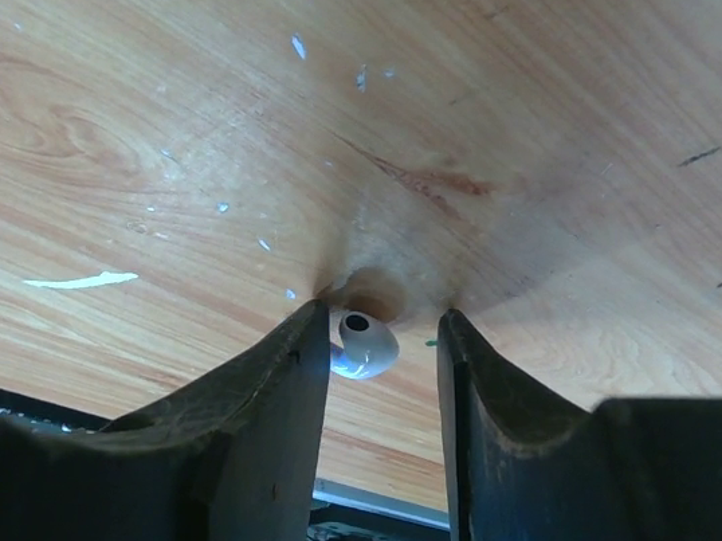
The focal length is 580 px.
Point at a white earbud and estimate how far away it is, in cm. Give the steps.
Pixel: (365, 359)
Endpoints: (342, 341), (396, 358)
Size in pixels = sqrt((396 - 342)**2 + (358 - 341)**2) = 57 px
Actual size ~ 1.5 cm
Distance from the camera = focal length * actual size / size in pixels = 580 * 1.5 / 57 = 15.3 cm
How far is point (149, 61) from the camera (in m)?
0.091
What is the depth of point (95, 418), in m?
0.246
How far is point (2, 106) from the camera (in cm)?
10.1
